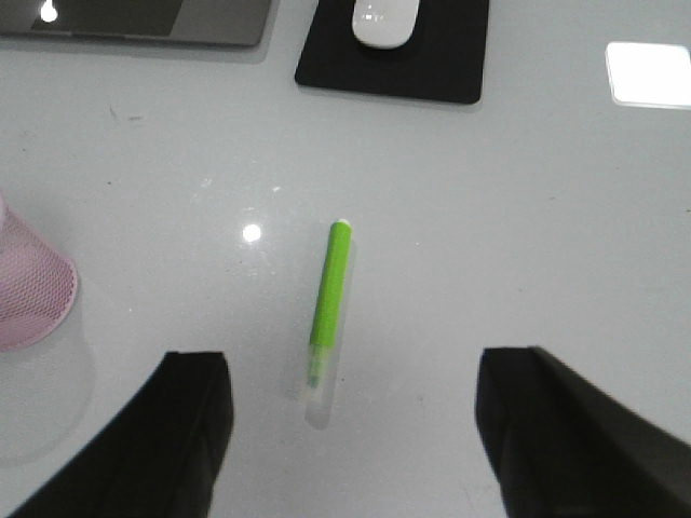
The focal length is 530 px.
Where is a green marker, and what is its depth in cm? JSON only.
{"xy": [325, 326], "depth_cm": 35.4}
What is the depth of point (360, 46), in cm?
50.3
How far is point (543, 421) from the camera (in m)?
0.09
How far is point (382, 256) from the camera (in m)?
0.39
